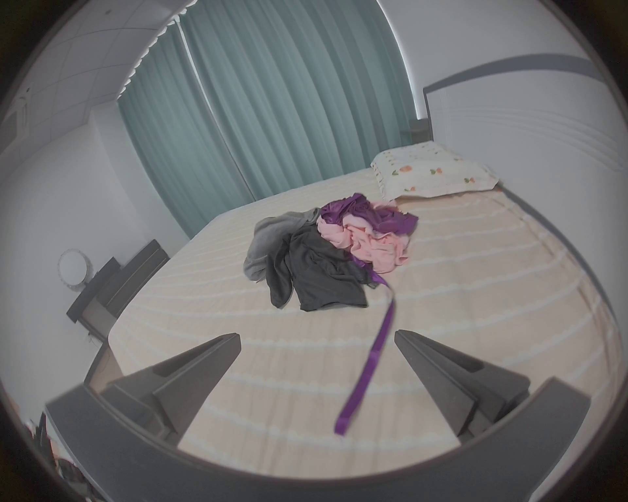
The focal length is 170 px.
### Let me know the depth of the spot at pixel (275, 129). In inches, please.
I'd say 50.7 inches.

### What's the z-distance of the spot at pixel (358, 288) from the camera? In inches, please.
Depth: 13.3 inches.

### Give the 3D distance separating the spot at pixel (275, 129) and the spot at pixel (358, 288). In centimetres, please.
Looks like 155.6 centimetres.

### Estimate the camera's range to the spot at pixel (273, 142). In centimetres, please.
137.3 centimetres.

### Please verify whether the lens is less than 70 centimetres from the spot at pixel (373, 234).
yes

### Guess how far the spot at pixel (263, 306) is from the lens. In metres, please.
Estimated at 0.400 metres.

